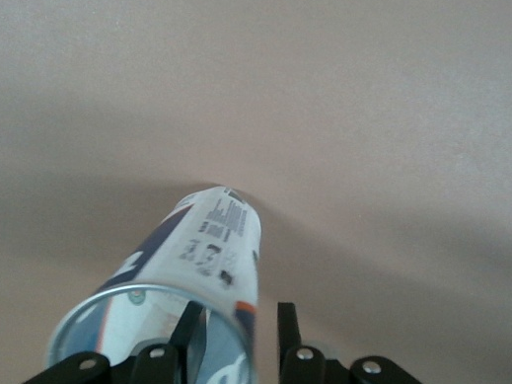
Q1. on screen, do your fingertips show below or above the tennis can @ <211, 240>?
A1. Below.

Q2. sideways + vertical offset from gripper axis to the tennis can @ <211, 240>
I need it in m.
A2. Left 0.015m; up 0.039m.

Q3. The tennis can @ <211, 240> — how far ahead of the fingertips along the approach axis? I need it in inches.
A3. Roughly 0.9in.

